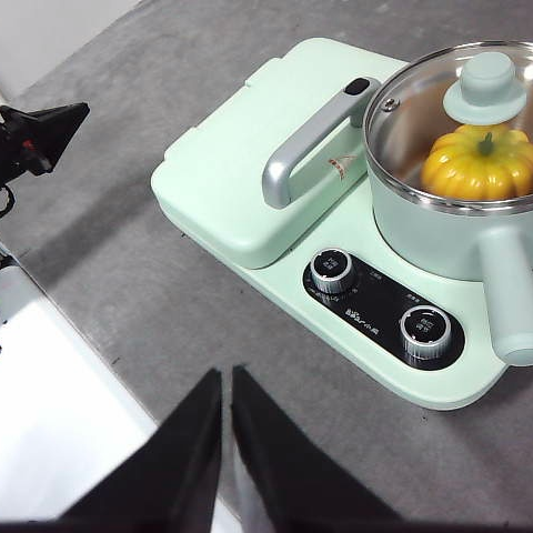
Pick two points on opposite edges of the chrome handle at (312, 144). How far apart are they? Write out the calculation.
Real size ≈ 13.4 cm
Edges: (264, 196), (373, 79)
Size in pixels = sqrt((373 - 264)^2 + (196 - 79)^2) = 160 px
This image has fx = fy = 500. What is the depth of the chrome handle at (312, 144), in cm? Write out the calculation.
Distance from the camera = focal length * real size / size in pixels = 500 * 13.4 / 160 = 41.9 cm
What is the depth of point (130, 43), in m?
0.832
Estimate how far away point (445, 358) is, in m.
0.347
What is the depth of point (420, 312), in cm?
35.4
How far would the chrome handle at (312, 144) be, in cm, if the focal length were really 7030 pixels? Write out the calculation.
Distance from the camera = focal length * real size / size in pixels = 7030 * 13.4 / 160 = 588.8 cm
